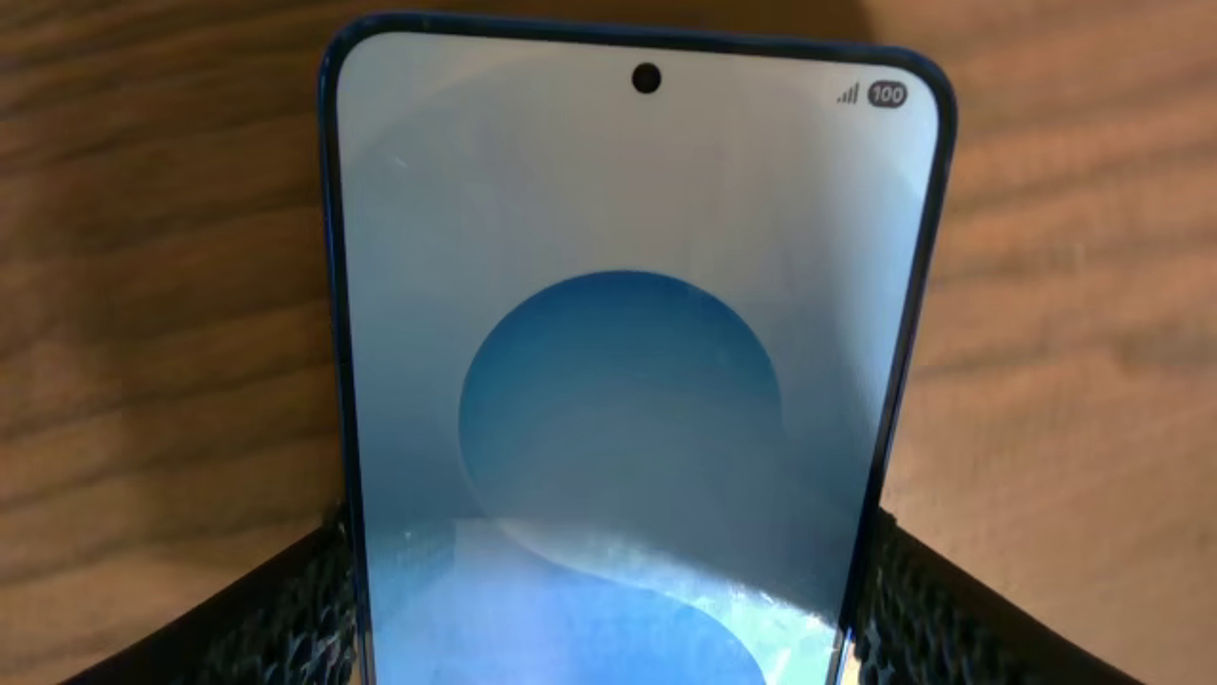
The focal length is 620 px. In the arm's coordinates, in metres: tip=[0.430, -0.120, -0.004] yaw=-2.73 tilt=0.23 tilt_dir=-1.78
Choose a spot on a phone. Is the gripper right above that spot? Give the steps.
Phone: at (636, 202)
Going straight down, the gripper lands at: (606, 561)
Error right in the picture ≈ 0.003 m
Error up in the picture ≈ 0.054 m
Picture right, in the arm's axes = (cos(yaw), sin(yaw)) = (cos(-2.73), sin(-2.73)) = (-0.916, -0.400)
Picture up, in the arm's axes = (-sin(yaw), cos(yaw)) = (0.400, -0.916)
Move = error right · picture right + error up · picture up = 0.003 · (-0.916, -0.400) + 0.054 · (0.400, -0.916) = (0.019, -0.051) m
Target = tip + move = (0.430, -0.120) + (0.019, -0.051) = (0.449, -0.171) m
Distance to move = √(0.019² + (-0.051)²) = 0.054 m
Lined up (within 0.02 m)? 0.054 ≥ 0.02, so no
